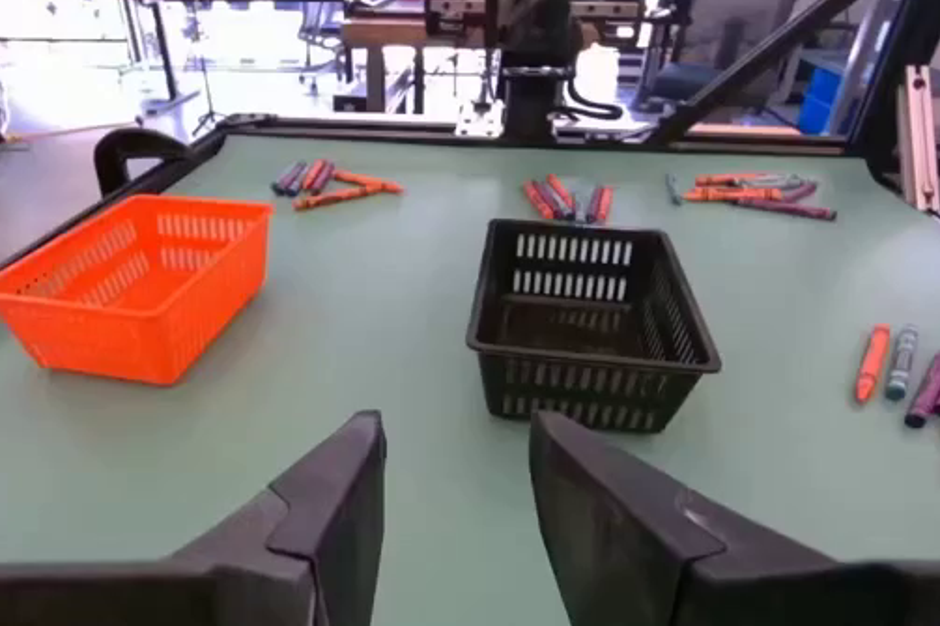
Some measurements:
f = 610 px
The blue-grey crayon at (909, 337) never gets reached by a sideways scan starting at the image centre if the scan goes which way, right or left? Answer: Left.
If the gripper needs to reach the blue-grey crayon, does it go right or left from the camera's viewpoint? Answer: Right.
